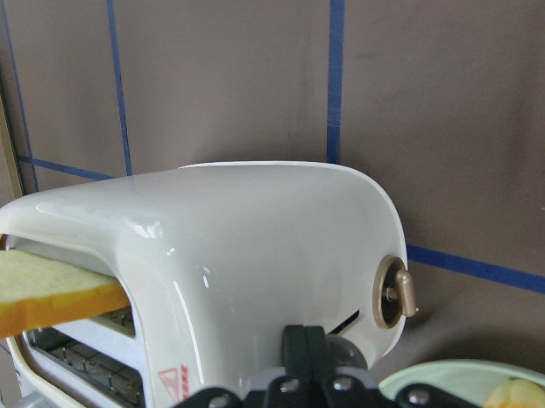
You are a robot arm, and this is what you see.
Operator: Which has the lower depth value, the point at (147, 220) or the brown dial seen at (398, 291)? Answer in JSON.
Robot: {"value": "point at (147, 220)"}
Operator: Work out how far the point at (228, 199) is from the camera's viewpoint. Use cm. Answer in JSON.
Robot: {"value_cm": 18}
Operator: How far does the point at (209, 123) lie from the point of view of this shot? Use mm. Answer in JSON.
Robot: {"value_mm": 340}
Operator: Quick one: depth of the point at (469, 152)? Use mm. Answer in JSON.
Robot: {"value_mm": 222}
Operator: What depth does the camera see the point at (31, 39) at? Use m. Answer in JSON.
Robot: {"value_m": 0.49}
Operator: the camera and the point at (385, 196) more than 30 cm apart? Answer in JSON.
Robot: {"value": false}
